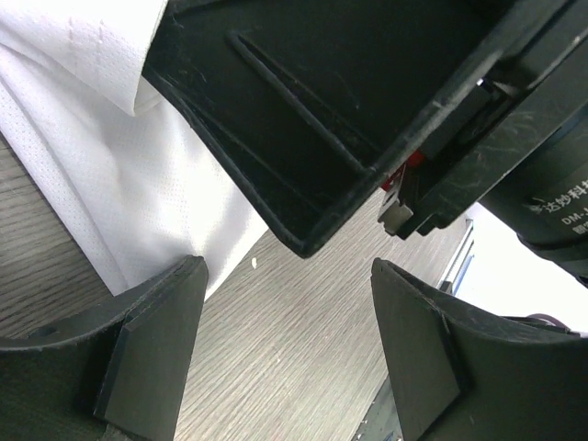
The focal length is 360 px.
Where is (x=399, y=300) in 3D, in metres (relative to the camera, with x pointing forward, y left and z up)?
(0.112, -0.032, -0.024)

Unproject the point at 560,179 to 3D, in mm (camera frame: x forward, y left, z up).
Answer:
(91, -68, 11)

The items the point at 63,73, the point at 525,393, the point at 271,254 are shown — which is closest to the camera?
the point at 525,393

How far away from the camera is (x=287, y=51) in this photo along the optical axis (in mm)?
80

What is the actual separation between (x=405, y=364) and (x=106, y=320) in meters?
0.082

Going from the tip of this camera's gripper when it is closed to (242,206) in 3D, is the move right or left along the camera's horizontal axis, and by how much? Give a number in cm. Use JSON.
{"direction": "left", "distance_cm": 2.2}

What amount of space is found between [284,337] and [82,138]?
15.0 centimetres

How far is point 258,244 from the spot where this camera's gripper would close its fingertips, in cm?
4.4

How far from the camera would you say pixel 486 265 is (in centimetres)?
69.2

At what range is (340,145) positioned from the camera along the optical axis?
7.6cm

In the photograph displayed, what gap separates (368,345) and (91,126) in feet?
0.892

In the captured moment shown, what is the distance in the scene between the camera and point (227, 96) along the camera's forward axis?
0.291 ft

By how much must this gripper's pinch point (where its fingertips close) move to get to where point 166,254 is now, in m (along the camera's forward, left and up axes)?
(-0.008, 0.047, 0.006)

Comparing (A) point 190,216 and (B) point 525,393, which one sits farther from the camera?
(A) point 190,216

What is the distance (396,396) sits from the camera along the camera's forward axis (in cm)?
11.5

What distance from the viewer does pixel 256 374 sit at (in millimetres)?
193

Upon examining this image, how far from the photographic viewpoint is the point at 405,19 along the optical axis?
2.68 inches

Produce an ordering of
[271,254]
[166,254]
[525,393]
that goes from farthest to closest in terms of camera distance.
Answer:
[271,254] > [166,254] > [525,393]

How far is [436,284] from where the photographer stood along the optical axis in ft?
1.592

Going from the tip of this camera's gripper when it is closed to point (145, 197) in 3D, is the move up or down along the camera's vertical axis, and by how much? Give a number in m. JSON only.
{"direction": "up", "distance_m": 0.027}

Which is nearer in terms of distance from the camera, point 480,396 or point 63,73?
point 480,396

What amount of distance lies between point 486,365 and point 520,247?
0.691 m

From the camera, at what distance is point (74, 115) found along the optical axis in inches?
4.47

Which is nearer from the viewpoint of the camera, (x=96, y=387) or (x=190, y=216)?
(x=96, y=387)

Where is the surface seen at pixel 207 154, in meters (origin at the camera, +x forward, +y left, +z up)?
(0.154, 0.037, 0.029)

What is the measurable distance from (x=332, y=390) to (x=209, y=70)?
0.241 meters

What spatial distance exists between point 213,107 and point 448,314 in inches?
3.03
